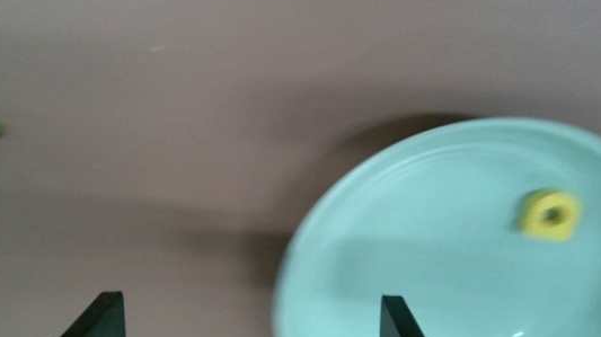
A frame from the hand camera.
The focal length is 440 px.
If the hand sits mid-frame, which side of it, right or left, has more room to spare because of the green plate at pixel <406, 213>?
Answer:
Left
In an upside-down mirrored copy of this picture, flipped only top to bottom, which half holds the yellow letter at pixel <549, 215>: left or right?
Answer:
Right
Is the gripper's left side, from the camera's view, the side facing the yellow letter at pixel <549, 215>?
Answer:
No
